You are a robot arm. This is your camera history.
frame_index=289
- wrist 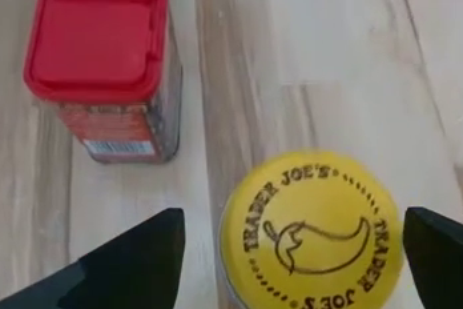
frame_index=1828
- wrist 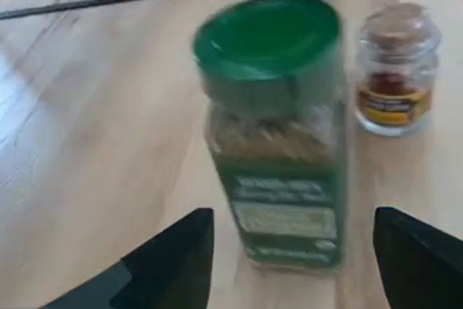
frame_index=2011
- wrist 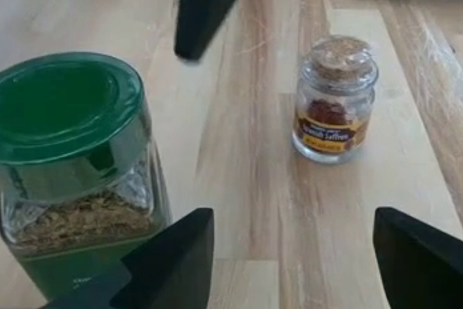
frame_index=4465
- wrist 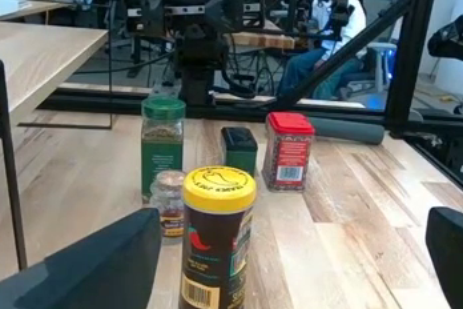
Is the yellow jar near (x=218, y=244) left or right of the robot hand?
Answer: Left.
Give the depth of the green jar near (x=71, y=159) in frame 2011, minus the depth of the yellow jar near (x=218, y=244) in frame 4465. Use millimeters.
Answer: -188 millimetres.
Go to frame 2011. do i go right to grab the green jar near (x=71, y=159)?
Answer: No.
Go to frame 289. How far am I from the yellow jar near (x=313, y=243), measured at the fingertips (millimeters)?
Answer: 5 millimetres.
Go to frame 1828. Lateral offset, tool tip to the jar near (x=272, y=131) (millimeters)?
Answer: Left by 7 millimetres.
